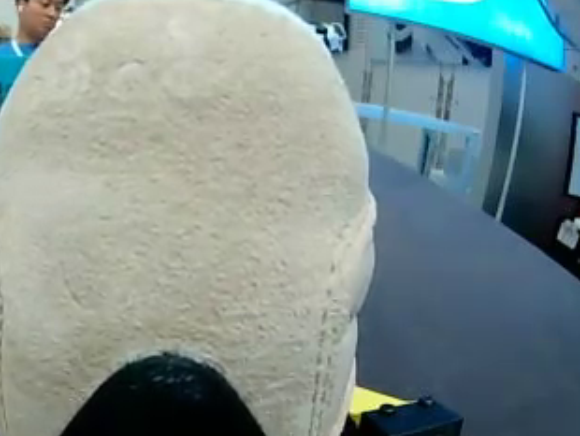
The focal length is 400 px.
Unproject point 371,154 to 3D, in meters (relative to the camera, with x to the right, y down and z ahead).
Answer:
(0.151, -0.112, 0.703)

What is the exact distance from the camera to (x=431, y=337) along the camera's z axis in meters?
0.20

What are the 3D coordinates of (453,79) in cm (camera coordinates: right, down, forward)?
(160.9, -125.1, 334.4)

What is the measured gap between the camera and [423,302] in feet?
0.76

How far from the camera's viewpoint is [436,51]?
11.487 ft

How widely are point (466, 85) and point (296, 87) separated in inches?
145.69

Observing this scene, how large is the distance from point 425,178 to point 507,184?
140.9cm

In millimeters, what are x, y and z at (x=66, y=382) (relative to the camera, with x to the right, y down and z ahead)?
(-33, 26, 50)

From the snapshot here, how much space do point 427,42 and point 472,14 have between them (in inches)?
100.31

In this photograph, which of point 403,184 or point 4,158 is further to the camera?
point 403,184

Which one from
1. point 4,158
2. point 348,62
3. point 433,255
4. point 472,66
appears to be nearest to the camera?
point 4,158

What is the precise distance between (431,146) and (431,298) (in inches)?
122.30

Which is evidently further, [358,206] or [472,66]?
[472,66]

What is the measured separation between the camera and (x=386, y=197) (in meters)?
0.45

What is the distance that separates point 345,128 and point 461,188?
9.234 feet

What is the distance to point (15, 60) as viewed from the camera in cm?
45.7

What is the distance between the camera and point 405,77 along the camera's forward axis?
13.522ft

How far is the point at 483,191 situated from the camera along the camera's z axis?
5.984 ft

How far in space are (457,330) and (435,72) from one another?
3.96 metres

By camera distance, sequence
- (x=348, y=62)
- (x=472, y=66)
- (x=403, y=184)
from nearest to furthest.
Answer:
1. (x=403, y=184)
2. (x=472, y=66)
3. (x=348, y=62)

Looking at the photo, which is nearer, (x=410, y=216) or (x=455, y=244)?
(x=455, y=244)

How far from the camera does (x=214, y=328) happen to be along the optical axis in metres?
0.06

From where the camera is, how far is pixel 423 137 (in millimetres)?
3133
